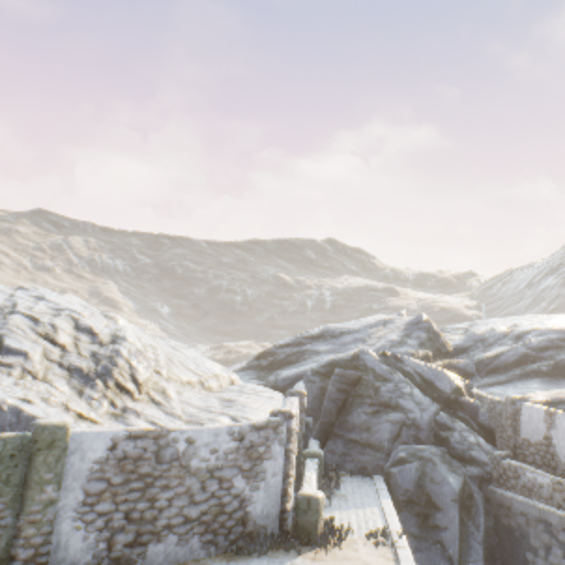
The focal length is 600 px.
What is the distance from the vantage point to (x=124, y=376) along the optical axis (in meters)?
23.3

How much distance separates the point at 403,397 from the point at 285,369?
1066 centimetres

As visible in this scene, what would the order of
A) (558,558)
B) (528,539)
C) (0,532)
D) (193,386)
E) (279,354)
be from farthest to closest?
1. (279,354)
2. (193,386)
3. (528,539)
4. (558,558)
5. (0,532)

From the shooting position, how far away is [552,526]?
20.6 metres

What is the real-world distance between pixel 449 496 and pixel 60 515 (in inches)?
543

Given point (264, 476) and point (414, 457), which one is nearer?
point (264, 476)

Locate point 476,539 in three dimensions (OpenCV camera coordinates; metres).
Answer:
(7.09, 8.99, 22.41)

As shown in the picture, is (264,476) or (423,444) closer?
(264,476)

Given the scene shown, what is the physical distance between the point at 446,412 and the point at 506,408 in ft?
9.47

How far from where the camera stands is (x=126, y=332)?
87.5ft

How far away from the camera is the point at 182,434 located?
16.3m

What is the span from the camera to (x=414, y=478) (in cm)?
2351

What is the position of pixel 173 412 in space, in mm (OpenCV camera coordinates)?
(-3425, 4221, 22607)

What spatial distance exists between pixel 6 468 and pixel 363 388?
15.9 m

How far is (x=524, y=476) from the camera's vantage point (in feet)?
72.7

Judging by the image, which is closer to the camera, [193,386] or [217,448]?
[217,448]

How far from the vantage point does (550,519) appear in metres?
20.4

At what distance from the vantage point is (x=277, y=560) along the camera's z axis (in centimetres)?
1626

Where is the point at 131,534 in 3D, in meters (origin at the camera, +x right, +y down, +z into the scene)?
(-3.14, 5.48, 15.66)

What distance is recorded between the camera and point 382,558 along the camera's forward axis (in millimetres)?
16279

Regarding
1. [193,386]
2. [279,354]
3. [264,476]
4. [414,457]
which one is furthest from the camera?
[279,354]

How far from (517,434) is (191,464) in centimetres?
1373

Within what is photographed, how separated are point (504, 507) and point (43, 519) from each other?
1581 centimetres
